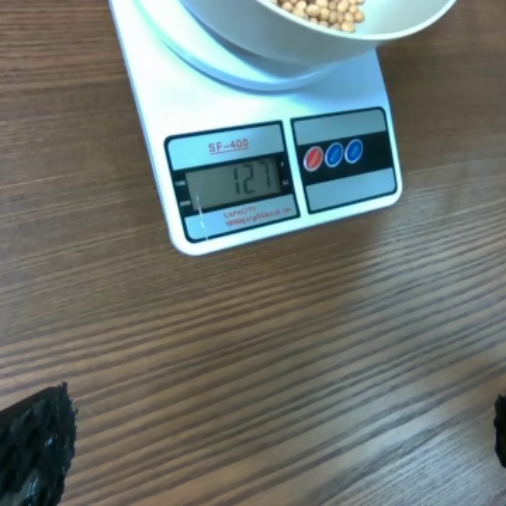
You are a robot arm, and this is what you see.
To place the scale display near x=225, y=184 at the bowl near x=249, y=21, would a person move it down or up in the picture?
up

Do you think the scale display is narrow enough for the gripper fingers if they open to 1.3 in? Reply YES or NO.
YES

